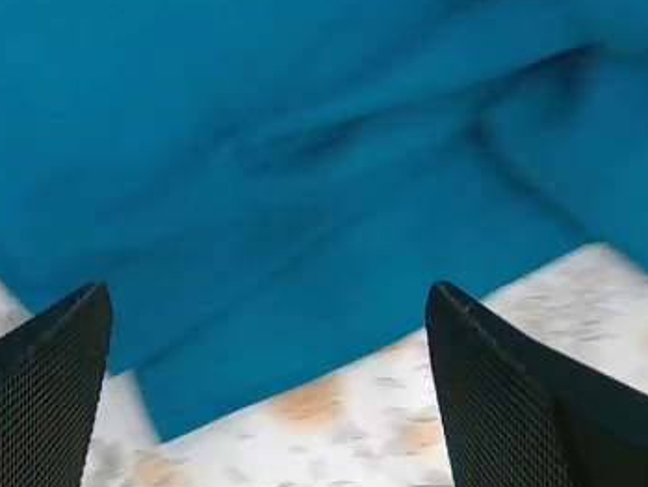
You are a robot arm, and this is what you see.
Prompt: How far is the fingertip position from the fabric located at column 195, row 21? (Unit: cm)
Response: Roughly 13.9 cm.

